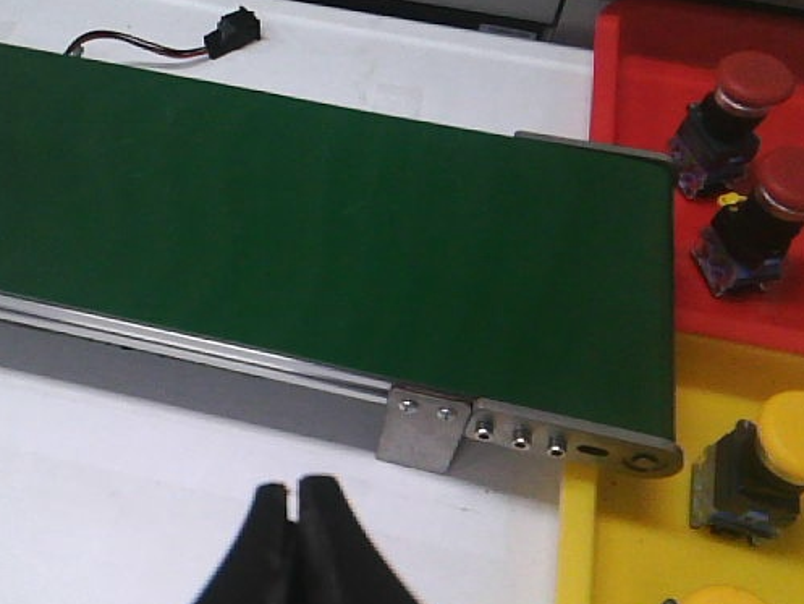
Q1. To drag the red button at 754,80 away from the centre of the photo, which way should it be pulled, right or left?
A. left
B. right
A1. B

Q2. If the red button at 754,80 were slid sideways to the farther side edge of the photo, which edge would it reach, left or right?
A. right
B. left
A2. B

